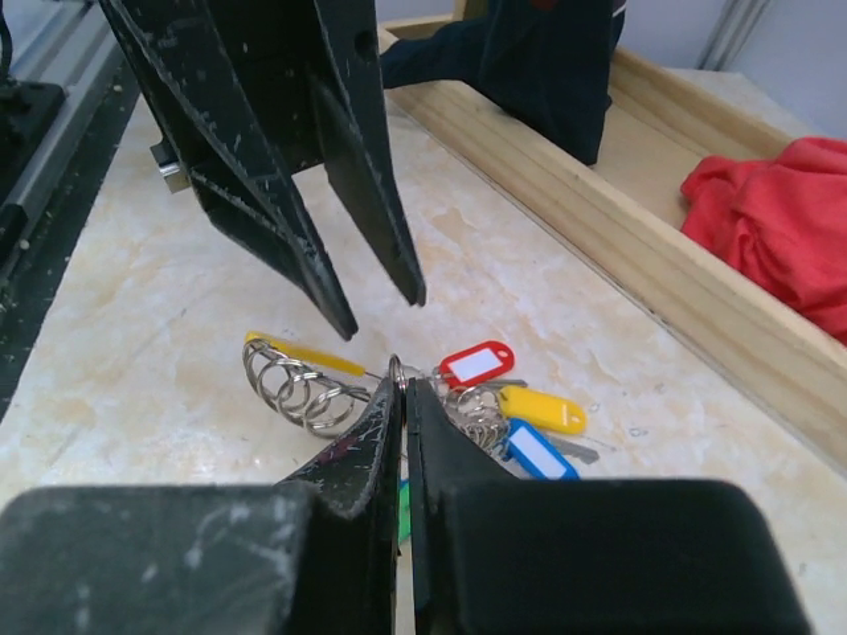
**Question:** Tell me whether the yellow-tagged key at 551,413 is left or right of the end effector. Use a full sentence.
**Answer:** Measured against the claw, the yellow-tagged key at 551,413 lies right.

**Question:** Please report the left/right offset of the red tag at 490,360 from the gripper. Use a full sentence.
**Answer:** The TCP must translate sideways to align with the red tag at 490,360, by 3.9 cm right.

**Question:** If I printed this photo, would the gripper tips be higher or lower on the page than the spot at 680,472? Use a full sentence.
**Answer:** The gripper tips are higher in the photo.

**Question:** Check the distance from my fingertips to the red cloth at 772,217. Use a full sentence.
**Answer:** Right now, the red cloth at 772,217 is 28.2 cm from the gripper tips.

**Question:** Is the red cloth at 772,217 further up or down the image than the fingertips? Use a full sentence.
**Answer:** In the image, the red cloth at 772,217 appears further up.

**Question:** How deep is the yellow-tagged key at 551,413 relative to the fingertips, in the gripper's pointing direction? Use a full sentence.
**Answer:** Depth-wise, along the approach, the yellow-tagged key at 551,413 lies in front of the fingers by 5.6 cm.

